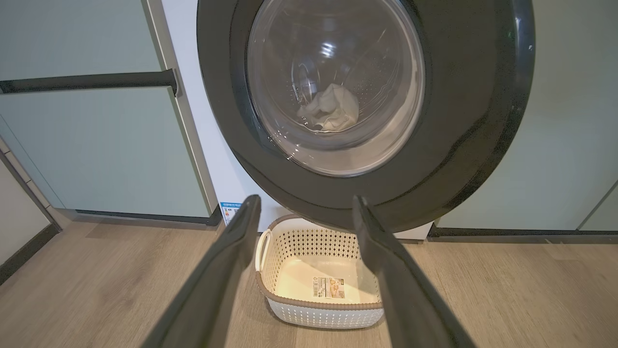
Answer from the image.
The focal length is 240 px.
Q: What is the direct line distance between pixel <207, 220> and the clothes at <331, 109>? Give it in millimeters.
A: 532 millimeters
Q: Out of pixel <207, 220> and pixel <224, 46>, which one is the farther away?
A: pixel <207, 220>
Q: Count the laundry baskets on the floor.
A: There is one laundry basket on the floor.
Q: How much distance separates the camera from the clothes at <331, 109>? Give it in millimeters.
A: 502 millimeters
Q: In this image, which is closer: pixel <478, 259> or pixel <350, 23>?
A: pixel <350, 23>
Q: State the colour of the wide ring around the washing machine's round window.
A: The wide ring around the window is black.
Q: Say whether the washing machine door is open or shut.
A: The washing machine door is shut.
